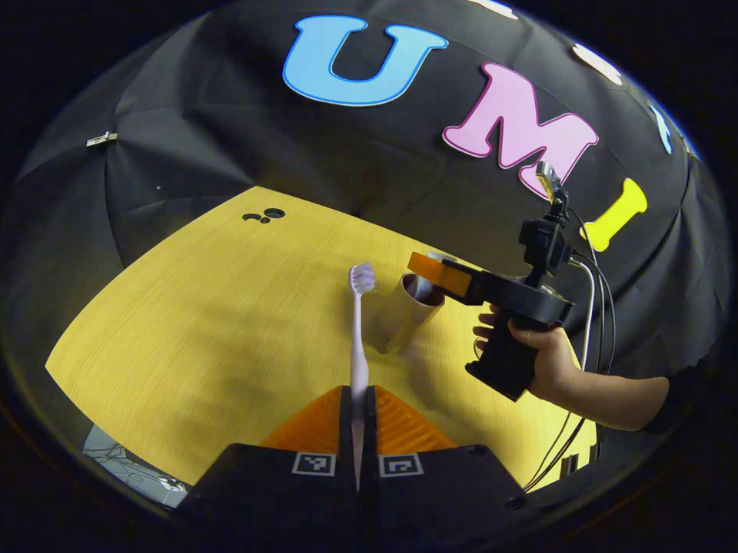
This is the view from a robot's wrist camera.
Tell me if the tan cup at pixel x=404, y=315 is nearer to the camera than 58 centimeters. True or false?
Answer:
true
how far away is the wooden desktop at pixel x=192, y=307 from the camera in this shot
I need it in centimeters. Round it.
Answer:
I'd estimate 29 centimeters.
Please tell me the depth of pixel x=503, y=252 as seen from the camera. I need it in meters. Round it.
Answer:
Approximately 0.64 meters.
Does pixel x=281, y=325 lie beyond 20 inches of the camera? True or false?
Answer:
false
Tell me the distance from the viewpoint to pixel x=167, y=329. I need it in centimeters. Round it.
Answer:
Its depth is about 24 centimeters.
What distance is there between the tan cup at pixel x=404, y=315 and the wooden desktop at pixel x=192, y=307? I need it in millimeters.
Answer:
Around 308 millimeters, point to point.
